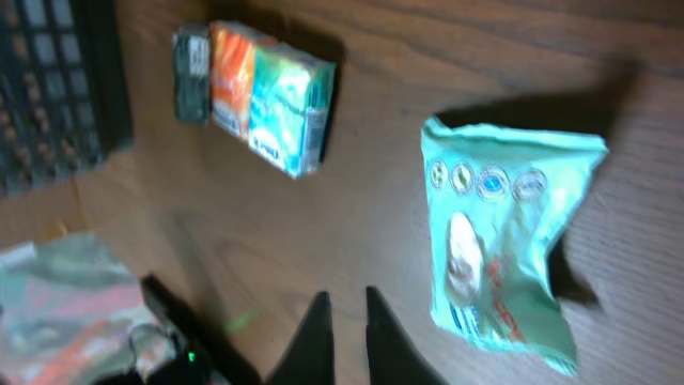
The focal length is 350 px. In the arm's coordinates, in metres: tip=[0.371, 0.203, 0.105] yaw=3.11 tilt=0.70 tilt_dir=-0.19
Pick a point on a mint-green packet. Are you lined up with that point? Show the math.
Mint-green packet: at (509, 174)
Spot straight below the gripper: (456, 225)
Gap right in the picture ≈ 0.018 m
Gap up in the picture ≈ 0.027 m
Picture right, in the arm's axes = (cos(yaw), sin(yaw)) = (cos(3.11), sin(3.11)) = (-1.000, 0.032)
Picture up, in the arm's axes = (-sin(yaw), cos(yaw)) = (-0.032, -1.000)
Move = gap right × picture right + gap up × picture up = 0.018 × (-1.000, 0.032) + 0.027 × (-0.032, -1.000) = (-0.019, -0.026) m
Target = tip + move = (0.371, 0.203) + (-0.019, -0.026) = (0.352, 0.177) m
Length of the move = √((-0.019)² + (-0.026)²) = 0.032 m
Lined up (within 0.02 m)? 0.032 ≥ 0.02, so no
